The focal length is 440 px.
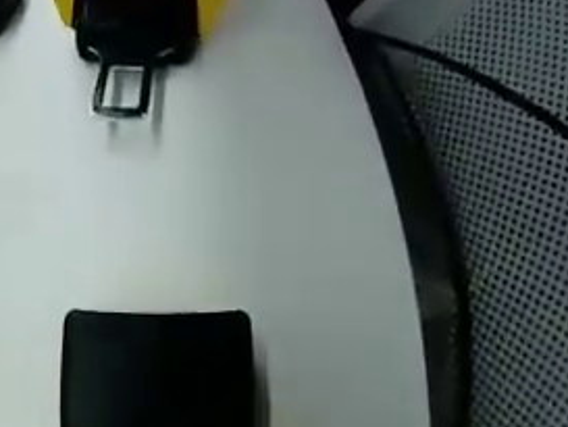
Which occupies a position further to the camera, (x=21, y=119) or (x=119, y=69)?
(x=119, y=69)

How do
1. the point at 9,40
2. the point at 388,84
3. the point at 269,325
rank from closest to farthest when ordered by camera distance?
the point at 269,325
the point at 9,40
the point at 388,84

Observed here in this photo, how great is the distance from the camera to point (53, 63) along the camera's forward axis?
0.559 ft

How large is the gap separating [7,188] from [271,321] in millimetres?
107

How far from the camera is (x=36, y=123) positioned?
0.15 metres

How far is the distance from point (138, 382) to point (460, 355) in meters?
0.13

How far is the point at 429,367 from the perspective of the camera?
0.16m

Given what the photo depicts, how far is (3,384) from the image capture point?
0.357ft

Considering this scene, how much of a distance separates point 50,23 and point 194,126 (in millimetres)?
97

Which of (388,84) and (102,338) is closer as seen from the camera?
(102,338)

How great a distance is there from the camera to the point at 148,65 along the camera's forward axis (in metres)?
0.17

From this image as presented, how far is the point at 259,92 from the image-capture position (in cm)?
19.0

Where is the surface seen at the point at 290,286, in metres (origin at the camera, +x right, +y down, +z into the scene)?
(0.003, 0.025, 0.152)

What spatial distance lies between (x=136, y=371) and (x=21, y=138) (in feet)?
0.36

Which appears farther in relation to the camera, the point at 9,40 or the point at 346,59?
the point at 346,59

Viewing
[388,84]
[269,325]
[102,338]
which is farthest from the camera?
[388,84]

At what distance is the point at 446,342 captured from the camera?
0.16m

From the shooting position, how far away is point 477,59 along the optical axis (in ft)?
0.60

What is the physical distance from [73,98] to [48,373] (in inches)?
4.40

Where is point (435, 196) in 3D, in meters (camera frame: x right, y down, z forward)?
(0.070, -0.009, 0.193)

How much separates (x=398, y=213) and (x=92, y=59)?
0.477 ft

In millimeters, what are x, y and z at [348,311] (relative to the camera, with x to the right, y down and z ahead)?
(24, 34, 155)

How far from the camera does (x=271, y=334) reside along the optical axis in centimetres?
14.3
